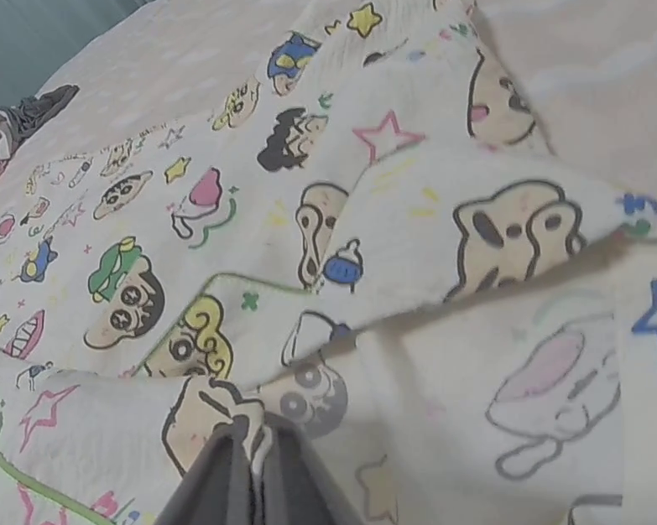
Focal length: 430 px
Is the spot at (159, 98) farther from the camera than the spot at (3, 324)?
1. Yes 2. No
1
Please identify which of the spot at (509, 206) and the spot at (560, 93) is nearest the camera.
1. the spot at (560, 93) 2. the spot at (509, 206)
2
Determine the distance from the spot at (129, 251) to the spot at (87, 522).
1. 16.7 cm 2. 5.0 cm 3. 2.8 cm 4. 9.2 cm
1
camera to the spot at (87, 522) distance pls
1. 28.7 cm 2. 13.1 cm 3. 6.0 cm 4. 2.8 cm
2
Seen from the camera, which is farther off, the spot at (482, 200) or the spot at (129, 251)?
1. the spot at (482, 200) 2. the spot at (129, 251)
2
